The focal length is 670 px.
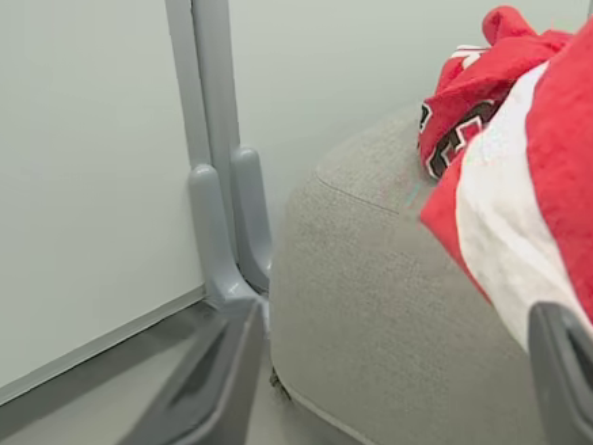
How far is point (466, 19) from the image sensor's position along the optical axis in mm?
1144

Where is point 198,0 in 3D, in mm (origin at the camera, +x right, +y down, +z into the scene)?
(-107, -249, 810)

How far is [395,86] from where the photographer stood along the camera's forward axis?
1081 mm

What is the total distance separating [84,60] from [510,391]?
1.792ft

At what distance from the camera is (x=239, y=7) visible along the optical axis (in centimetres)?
84.7

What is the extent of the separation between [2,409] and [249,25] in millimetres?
568

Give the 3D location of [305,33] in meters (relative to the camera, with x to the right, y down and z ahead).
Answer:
(0.017, -0.250, 0.928)

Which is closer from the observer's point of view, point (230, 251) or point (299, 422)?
point (299, 422)

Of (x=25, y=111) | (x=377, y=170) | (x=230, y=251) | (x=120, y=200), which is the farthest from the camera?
(x=230, y=251)

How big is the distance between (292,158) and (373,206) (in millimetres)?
441

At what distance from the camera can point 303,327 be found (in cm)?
61.5

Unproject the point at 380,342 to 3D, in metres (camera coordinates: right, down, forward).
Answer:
(0.070, 0.098, 0.533)

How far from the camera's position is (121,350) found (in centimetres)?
93.6

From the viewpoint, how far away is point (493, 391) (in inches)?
18.01

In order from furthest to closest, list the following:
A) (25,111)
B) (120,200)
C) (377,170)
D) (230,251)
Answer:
(230,251), (120,200), (25,111), (377,170)

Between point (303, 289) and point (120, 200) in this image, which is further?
point (120, 200)

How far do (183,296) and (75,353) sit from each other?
0.531ft

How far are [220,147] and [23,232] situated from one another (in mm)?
267

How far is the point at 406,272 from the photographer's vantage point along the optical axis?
508 millimetres

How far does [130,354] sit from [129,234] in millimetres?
198

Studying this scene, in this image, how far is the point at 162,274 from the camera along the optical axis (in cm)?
87.5

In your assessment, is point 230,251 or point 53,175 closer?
point 53,175

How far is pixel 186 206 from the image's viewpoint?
0.87 meters
